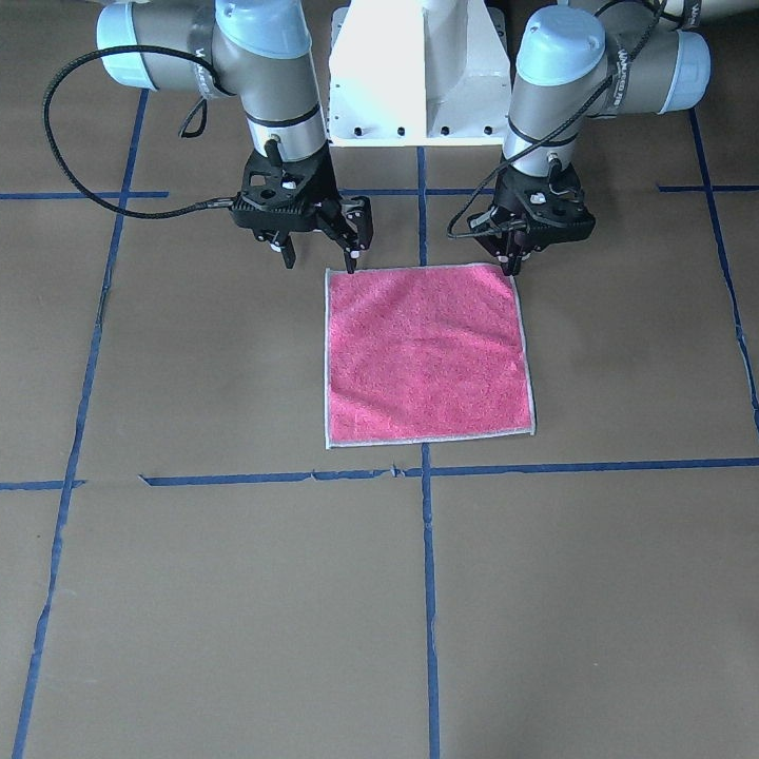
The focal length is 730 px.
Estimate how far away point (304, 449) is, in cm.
84.3
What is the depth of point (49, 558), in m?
0.779
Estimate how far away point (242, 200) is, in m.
0.725
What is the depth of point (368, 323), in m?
0.903
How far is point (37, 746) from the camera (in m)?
0.704
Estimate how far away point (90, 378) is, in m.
0.861
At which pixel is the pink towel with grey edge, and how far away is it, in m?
(430, 353), 0.890 m
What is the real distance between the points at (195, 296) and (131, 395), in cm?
14.8
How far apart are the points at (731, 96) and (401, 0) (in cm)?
51.4
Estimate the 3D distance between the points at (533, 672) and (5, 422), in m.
0.659
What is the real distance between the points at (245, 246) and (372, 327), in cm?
21.1
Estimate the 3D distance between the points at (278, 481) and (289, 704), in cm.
23.4
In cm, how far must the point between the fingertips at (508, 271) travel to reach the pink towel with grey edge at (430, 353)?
15.5
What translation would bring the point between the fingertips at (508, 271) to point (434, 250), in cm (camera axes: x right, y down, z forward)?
-9.7, -3.1, 1.8
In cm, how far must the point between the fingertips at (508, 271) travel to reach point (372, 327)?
19.1
